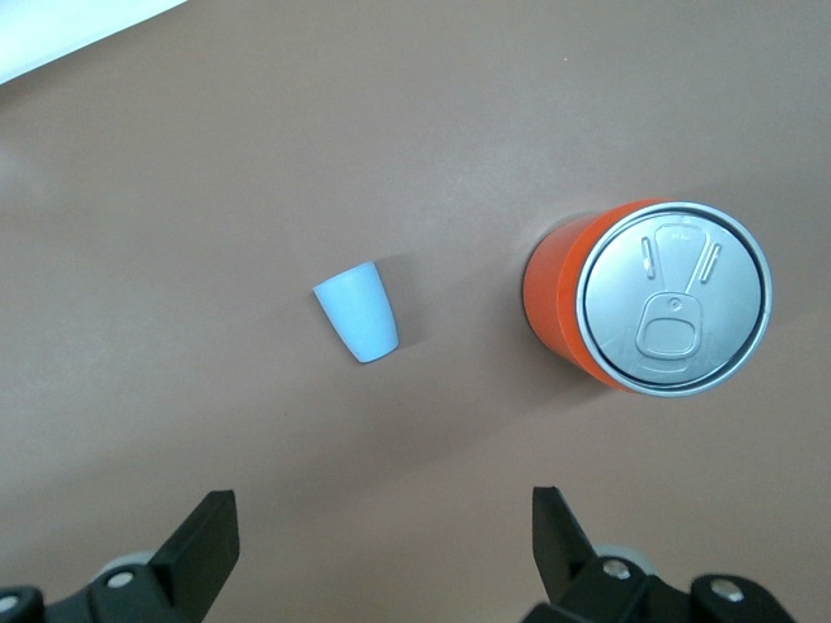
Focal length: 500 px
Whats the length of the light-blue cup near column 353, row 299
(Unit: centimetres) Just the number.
10.8

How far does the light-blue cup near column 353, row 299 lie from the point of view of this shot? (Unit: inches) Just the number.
22.3

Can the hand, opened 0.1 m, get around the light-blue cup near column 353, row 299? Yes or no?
Yes

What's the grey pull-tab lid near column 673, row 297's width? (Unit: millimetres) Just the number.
159

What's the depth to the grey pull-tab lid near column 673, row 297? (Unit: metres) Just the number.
0.418

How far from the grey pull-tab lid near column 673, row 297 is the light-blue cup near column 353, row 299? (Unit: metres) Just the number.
0.322

